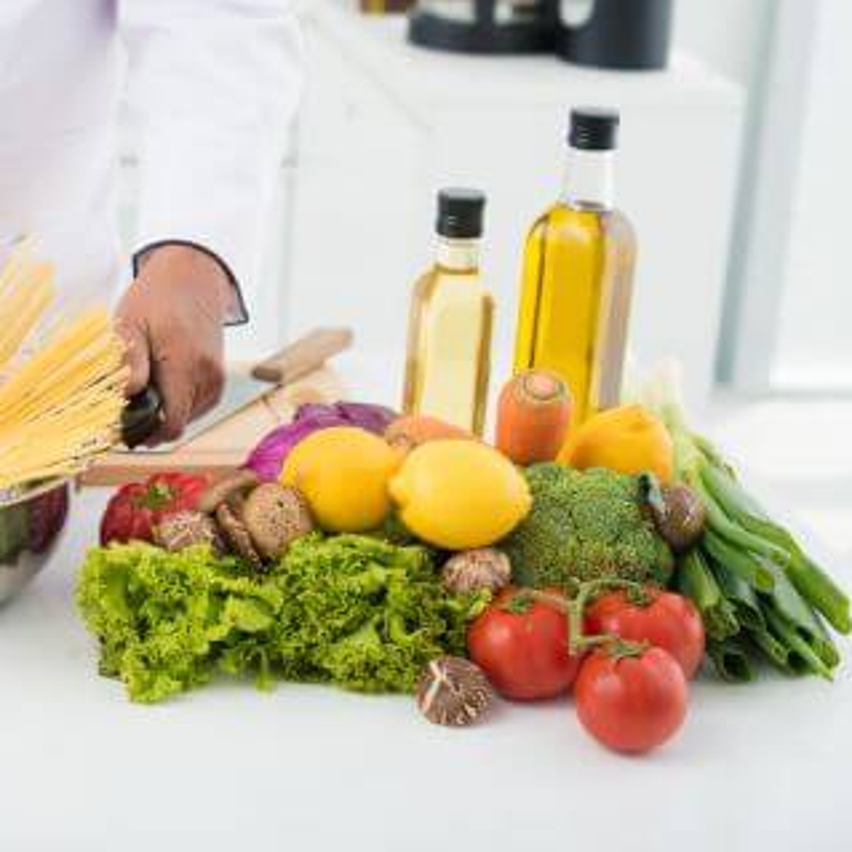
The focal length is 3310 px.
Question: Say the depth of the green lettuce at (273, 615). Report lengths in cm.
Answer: Depth: 187 centimeters.

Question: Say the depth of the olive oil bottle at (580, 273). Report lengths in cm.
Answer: Depth: 208 centimeters.

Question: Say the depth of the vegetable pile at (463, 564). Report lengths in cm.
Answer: Depth: 188 centimeters.

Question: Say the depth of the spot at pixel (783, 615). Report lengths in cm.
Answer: Depth: 190 centimeters.

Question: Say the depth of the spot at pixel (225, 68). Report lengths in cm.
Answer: Depth: 233 centimeters.

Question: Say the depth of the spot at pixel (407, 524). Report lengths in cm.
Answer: Depth: 191 centimeters.

